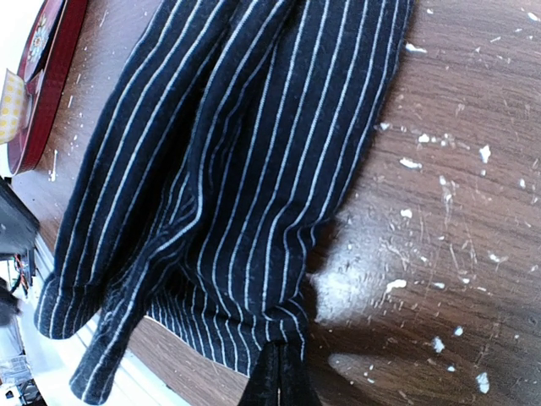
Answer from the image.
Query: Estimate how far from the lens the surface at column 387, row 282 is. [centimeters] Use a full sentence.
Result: The range from the camera to the surface at column 387, row 282 is 7.9 cm.
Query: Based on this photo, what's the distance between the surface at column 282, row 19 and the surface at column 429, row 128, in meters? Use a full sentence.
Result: The Euclidean distance from the surface at column 282, row 19 to the surface at column 429, row 128 measures 0.053 m.
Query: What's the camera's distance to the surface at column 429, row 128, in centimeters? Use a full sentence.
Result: Measured from the camera, the surface at column 429, row 128 is 7.2 cm away.
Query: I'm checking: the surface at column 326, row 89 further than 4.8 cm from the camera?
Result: Yes
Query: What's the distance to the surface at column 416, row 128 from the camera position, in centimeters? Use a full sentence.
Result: From where the picture was taken, the surface at column 416, row 128 is about 7.4 cm away.
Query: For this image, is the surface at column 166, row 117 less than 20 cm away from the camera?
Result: Yes
